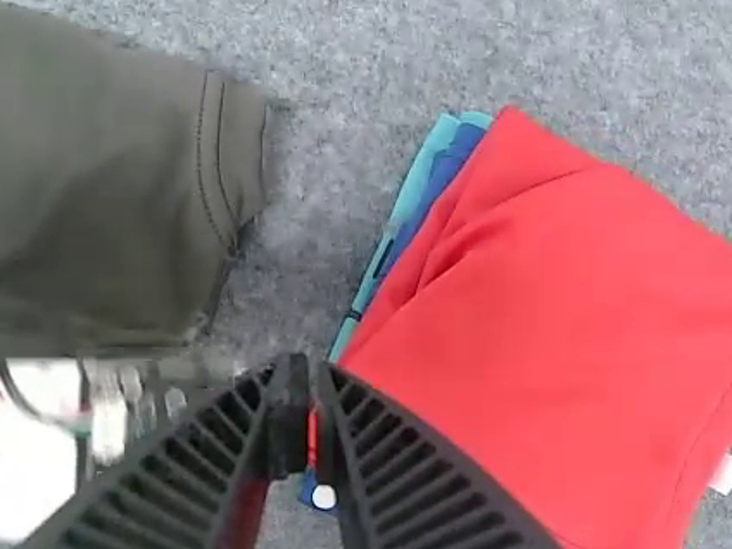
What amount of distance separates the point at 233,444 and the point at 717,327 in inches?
9.68

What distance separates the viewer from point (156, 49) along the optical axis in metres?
0.321

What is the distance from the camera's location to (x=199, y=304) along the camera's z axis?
316 mm

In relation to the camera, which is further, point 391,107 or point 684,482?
point 391,107

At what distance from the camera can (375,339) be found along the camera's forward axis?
28.7cm

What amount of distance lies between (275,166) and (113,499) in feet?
0.813

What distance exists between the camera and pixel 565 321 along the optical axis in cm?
29.7

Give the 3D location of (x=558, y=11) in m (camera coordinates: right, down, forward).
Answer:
(0.097, -0.133, 0.389)

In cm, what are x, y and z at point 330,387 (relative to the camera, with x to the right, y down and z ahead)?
(-0.6, 1.9, 12.8)

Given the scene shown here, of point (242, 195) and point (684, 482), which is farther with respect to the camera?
point (242, 195)

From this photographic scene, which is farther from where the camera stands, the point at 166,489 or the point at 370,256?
the point at 370,256

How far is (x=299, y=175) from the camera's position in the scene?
335 mm

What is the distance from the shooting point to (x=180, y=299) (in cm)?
31.4

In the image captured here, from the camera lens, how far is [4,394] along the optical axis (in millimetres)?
151

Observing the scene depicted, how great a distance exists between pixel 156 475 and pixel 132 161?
23.2 cm

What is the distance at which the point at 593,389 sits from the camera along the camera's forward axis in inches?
11.67

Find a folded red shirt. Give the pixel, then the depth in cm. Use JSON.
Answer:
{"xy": [570, 337], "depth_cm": 29.7}

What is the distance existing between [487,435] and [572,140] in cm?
16.9
